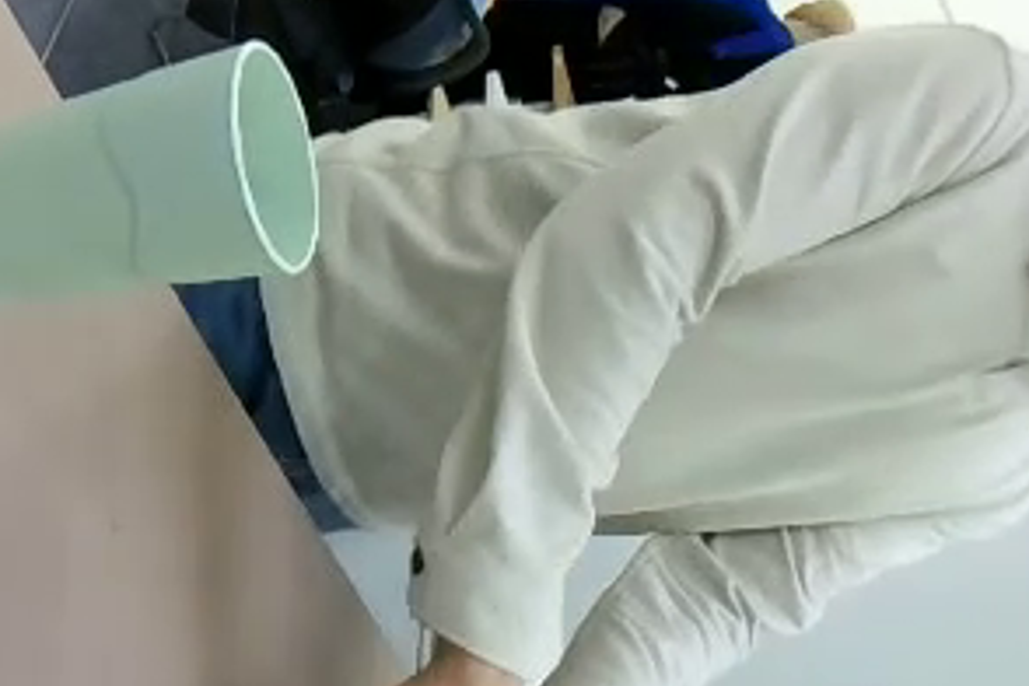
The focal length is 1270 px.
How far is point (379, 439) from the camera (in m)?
0.955
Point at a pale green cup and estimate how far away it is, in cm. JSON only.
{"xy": [162, 180], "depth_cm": 42.6}
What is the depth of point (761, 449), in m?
0.871
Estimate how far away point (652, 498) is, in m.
0.920
